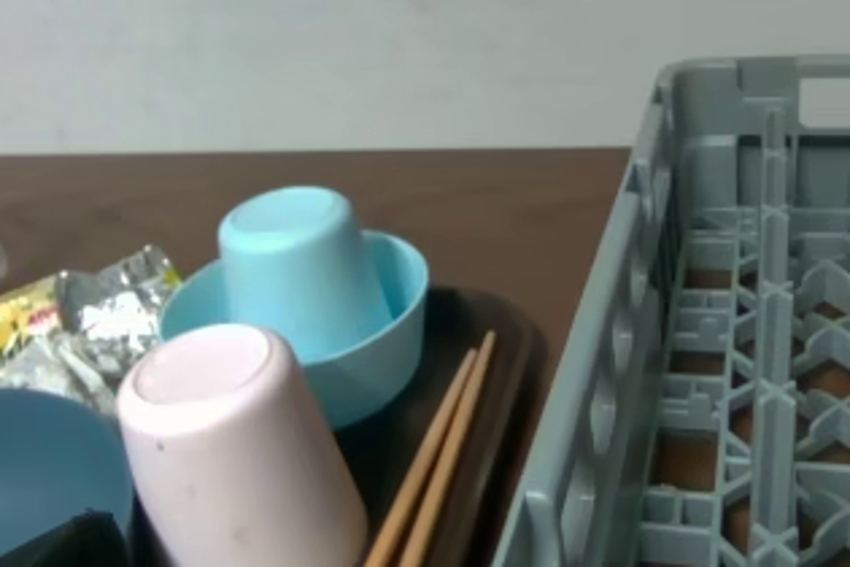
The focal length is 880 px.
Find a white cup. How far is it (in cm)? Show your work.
Position in the image: (244, 484)
Edge pixels: (144, 505), (335, 445)
Size in pixels = √((335 - 144)² + (505 - 445)²) = 200 px
Real size ≈ 6.2 cm
Depth = focal length × real size / size in pixels = 880 × 6.2 / 200 = 27.3 cm
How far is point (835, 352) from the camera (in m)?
0.375
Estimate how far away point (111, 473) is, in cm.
30.5
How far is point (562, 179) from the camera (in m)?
0.576
